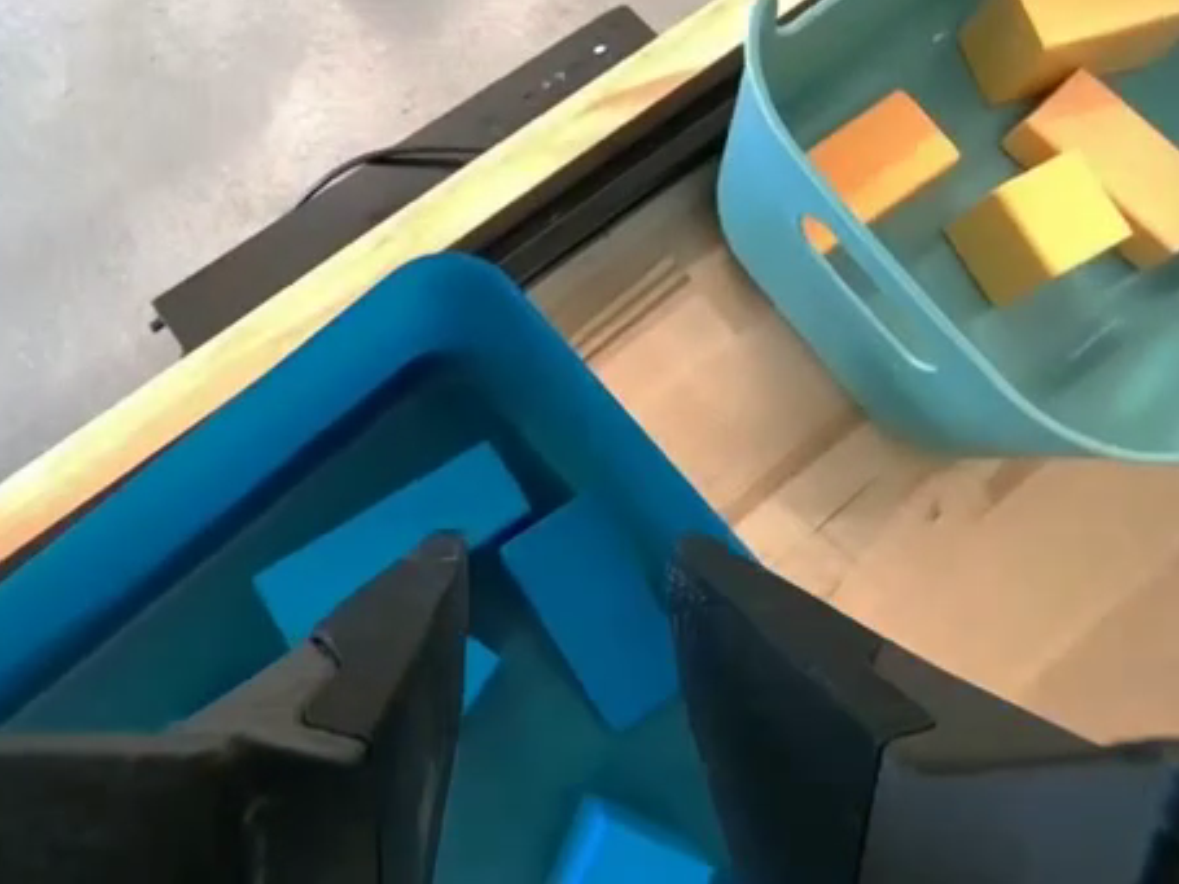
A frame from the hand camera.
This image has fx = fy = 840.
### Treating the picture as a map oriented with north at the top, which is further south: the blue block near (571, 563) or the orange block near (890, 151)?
The blue block

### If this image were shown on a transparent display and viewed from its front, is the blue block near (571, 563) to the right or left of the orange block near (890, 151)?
Left

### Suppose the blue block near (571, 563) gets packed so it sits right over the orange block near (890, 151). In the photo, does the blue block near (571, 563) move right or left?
Right

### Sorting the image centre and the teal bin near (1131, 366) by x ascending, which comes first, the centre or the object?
The centre

